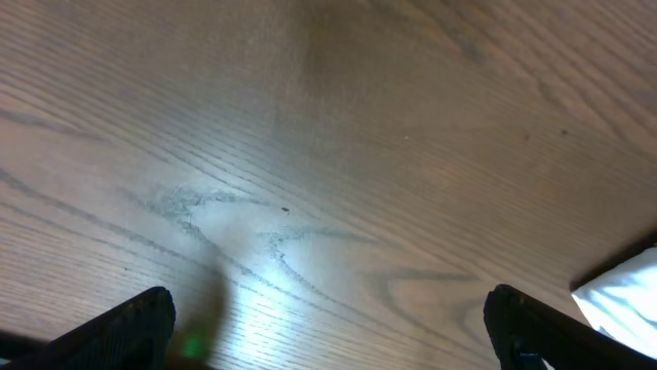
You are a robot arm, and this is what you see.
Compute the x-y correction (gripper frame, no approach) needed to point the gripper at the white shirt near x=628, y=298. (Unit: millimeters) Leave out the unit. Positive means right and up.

[+309, -184]

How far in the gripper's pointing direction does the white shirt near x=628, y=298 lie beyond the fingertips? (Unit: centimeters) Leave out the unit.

18.6

